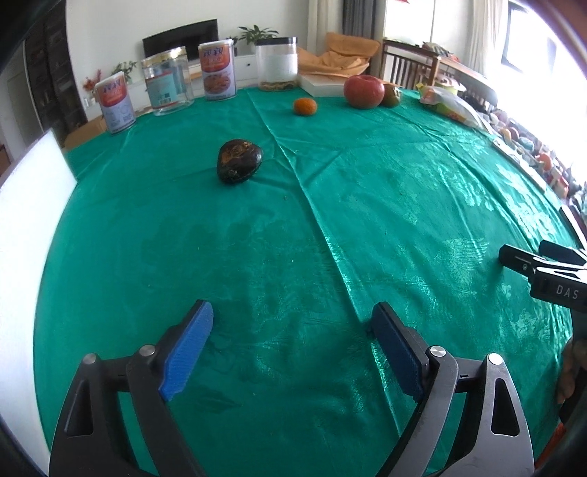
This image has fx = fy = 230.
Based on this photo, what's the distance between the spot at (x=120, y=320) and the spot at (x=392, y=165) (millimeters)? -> About 266 millimeters apart.
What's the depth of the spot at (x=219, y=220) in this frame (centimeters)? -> Around 15.7 centimeters.
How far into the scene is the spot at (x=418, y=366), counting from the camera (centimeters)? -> About 6.2 centimeters.
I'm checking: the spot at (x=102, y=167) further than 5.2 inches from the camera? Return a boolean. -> true
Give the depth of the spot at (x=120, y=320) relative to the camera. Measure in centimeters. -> I'd say 10.8 centimeters.
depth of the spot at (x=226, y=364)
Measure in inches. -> Roughly 3.9 inches from the viewpoint.
